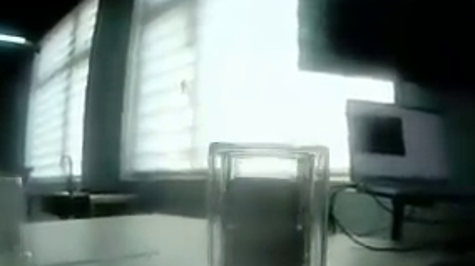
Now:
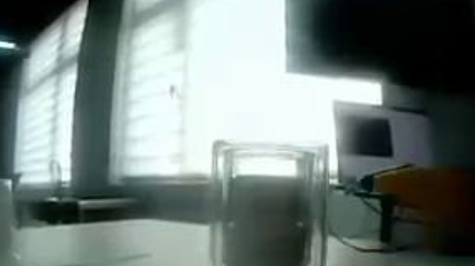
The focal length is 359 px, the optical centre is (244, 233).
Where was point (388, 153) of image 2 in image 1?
[401, 151]
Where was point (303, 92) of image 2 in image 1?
[315, 90]
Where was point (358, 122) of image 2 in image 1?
[371, 121]
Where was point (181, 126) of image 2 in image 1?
[192, 122]
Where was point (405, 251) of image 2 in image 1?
[415, 251]
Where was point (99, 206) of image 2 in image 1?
[110, 201]
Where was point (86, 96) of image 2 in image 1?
[97, 91]
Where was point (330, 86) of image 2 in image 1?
[343, 84]
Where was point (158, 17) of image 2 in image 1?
[169, 13]
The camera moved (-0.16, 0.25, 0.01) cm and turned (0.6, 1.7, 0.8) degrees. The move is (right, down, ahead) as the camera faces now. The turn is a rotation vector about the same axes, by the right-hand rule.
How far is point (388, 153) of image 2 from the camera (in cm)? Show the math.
Same point in image 1: (401, 151)
Lens distortion: too large to triangulate
Depth by eye ≈ 93.2 cm
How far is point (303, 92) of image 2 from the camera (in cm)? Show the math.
Same point in image 1: (315, 90)
Lens distortion: too large to triangulate
Depth by eye ≈ 138.5 cm
